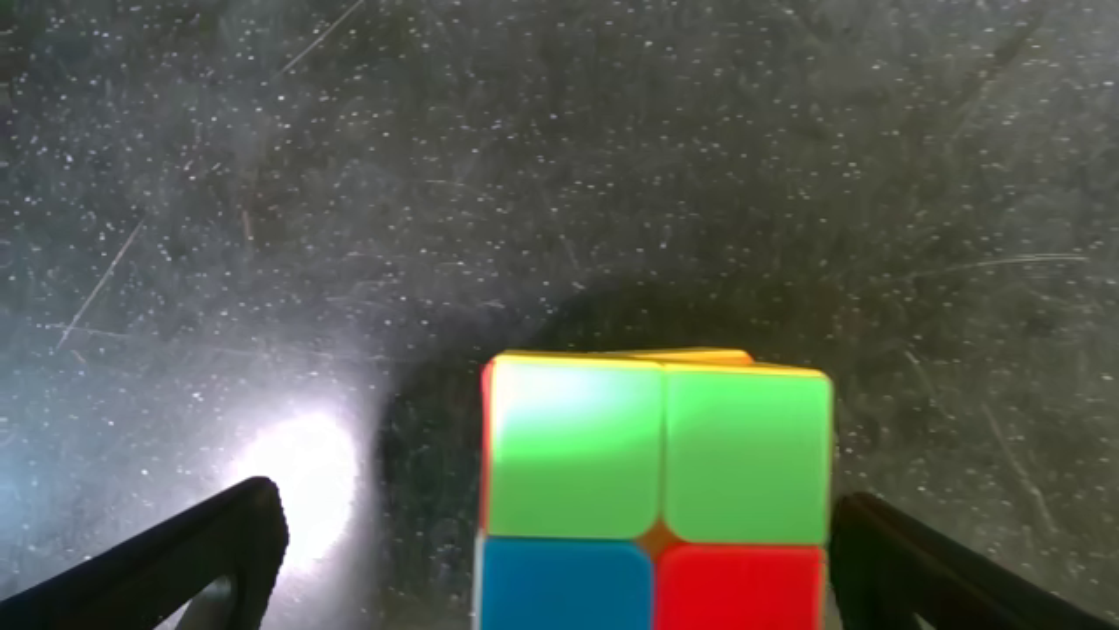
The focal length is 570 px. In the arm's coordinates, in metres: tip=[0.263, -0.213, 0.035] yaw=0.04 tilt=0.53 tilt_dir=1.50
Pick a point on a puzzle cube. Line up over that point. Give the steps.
Puzzle cube: at (656, 462)
Where the gripper would land: (558, 496)
Offset right in the image ≈ 0.011 m
Offset up in the image ≈ 0.012 m
Image right, in the arm's axes = (cos(yaw), sin(yaw)) = (cos(0.04), sin(0.04)) = (0.999, 0.040)
Image up, in the arm's axes = (-sin(yaw), cos(yaw)) = (-0.040, 0.999)
Move = offset right * image right + offset up * image up = 0.011 * (0.999, 0.040) + 0.012 * (-0.040, 0.999) = (0.011, 0.012) m
Target = tip + move = (0.263, -0.213) + (0.011, 0.012) = (0.274, -0.201) m
Length of the move = sqrt(0.011^2 + 0.012^2) = 0.016 m
Lined up already (within 0.02 m)? 0.016 < 0.02, so yes
